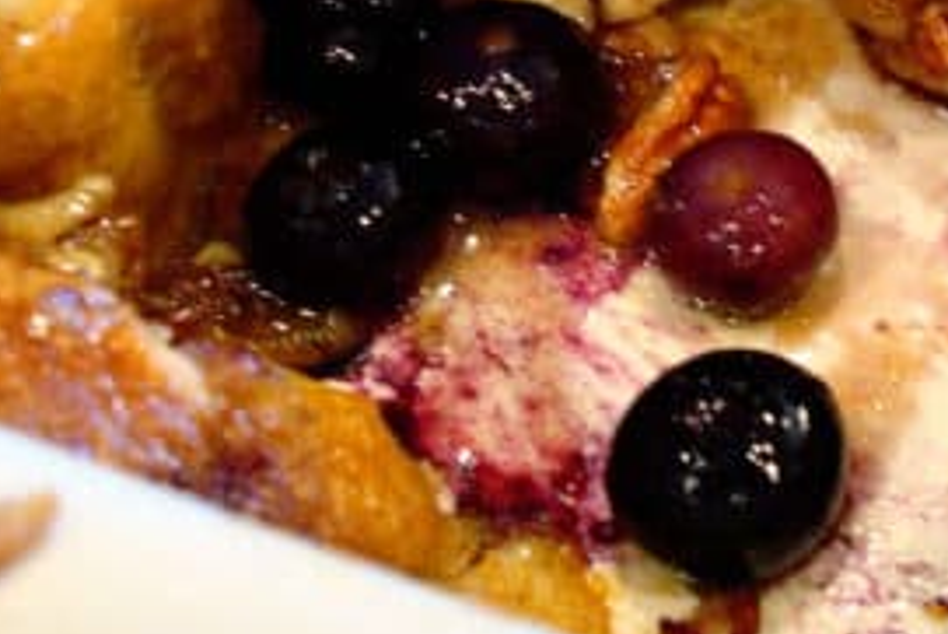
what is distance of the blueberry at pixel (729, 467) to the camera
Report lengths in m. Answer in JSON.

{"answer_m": 0.200}

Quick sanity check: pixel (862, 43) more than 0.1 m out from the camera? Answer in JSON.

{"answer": true}

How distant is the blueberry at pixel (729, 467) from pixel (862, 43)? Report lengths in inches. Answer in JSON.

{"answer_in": 1.5}

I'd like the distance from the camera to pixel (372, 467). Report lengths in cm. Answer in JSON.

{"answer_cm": 20.0}

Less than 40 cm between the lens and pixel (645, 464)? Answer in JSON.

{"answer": true}

